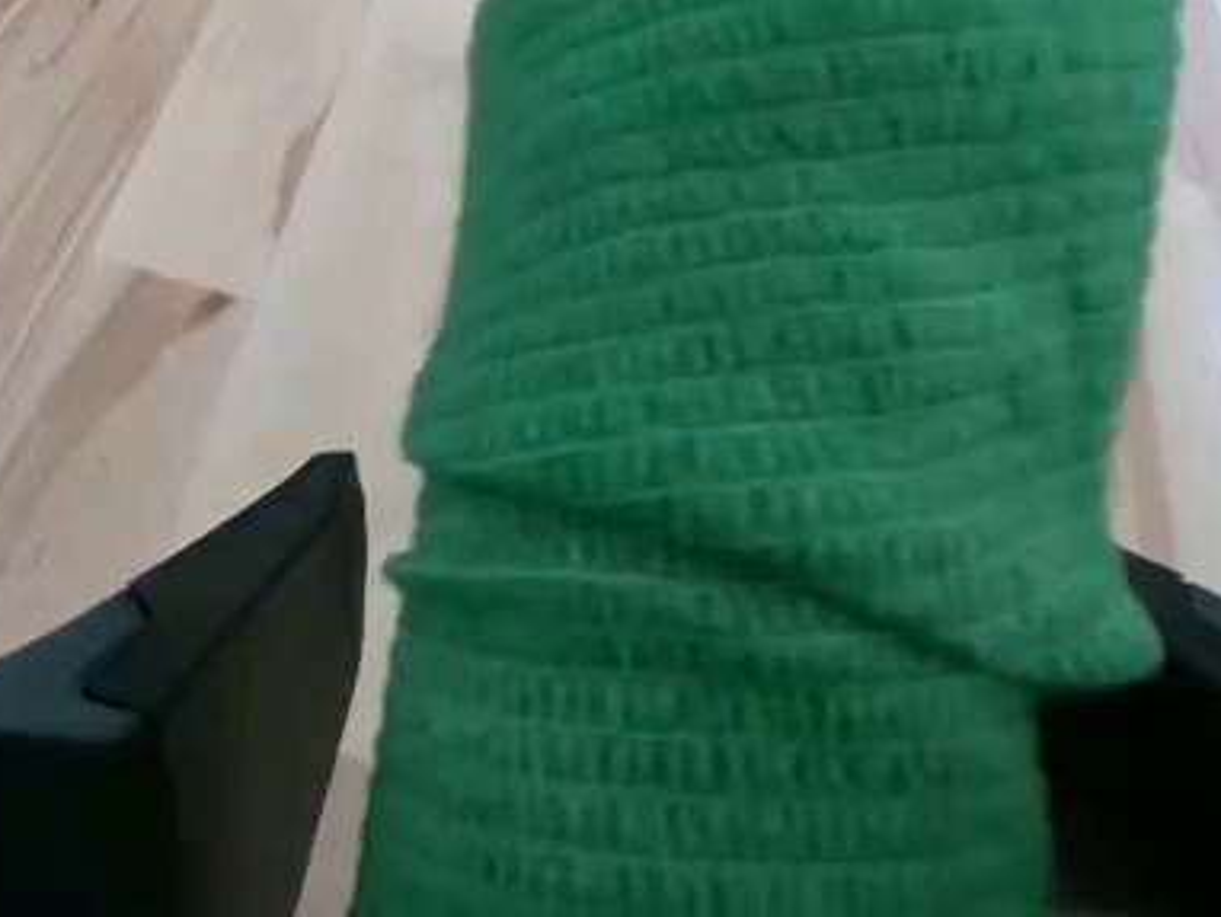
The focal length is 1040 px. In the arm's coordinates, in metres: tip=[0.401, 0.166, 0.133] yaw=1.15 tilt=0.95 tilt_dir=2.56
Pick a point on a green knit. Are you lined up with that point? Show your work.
Green knit: pixel (803, 311)
Where the gripper would land, going straight down: (610, 511)
Offset right in the image ≈ -0.004 m
Offset up in the image ≈ -0.007 m, ignoring height (the point only appears above the landing spot because of the viewpoint)
Image right, in the arm's axes = (cos(yaw), sin(yaw)) = (cos(1.15), sin(1.15)) = (0.408, 0.913)
Image up, in the arm's axes = (-sin(yaw), cos(yaw)) = (-0.913, 0.408)
Move = offset right · image right + offset up · image up = -0.004 · (0.408, 0.913) + (-0.007) · (-0.913, 0.408) = (0.005, -0.007) m
Target = tip + move = (0.401, 0.166) + (0.005, -0.007) = (0.406, 0.159) m
Length of the move = √(0.005² + (-0.007)²) = 0.009 m
Lined up (within 0.02 m)? 0.009 < 0.02, so yes
